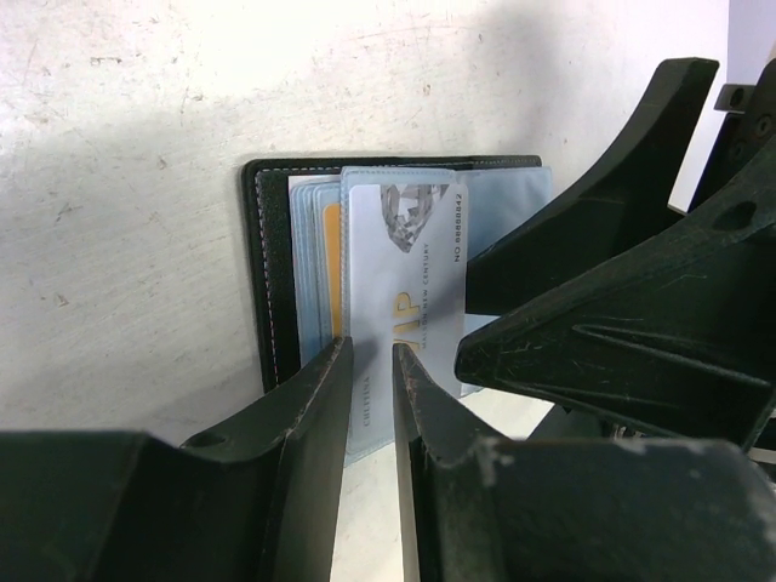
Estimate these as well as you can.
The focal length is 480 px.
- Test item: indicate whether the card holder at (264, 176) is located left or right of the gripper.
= left
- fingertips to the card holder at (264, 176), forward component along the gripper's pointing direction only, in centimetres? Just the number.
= 2.7
